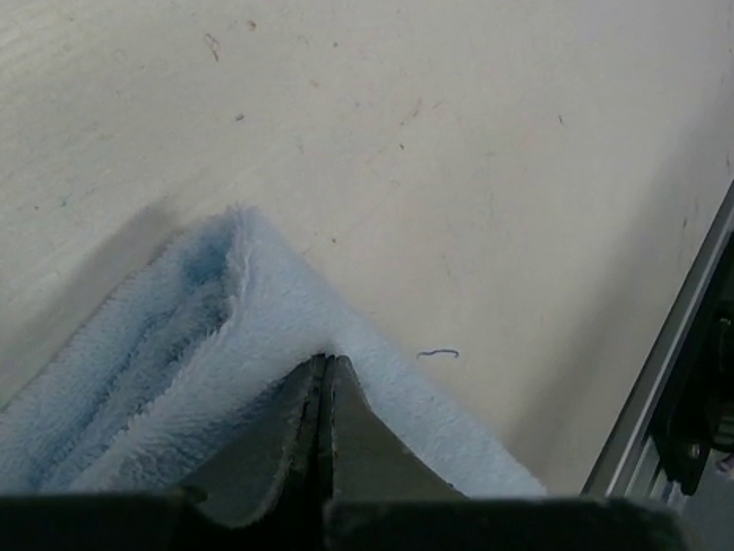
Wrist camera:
Not the pixel distance, the real one: how far is pixel (308, 82) from pixel (654, 392), in mm?
288 mm or so.

Looking at this photo, what's the depth of pixel (155, 433), in mm?
About 125 mm.

Report the depth value at pixel (569, 367). (in mm)
Maybe 303 mm.

